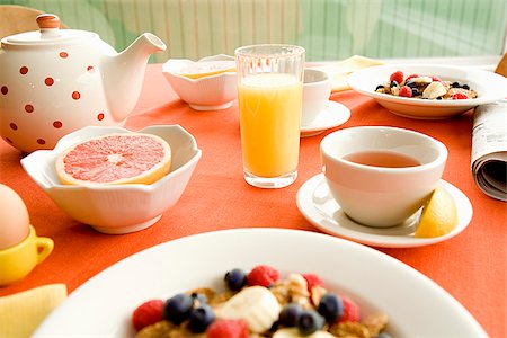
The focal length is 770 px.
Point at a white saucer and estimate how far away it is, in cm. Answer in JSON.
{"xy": [364, 234], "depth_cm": 61.9}
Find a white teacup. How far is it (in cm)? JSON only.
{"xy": [381, 181], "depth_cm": 62.0}
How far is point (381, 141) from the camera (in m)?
0.699
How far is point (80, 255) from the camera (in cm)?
62.7
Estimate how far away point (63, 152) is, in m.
0.696
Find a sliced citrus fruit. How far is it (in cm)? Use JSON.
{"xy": [115, 160], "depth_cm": 68.3}
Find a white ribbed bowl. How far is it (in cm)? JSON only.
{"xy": [116, 197], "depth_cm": 61.2}
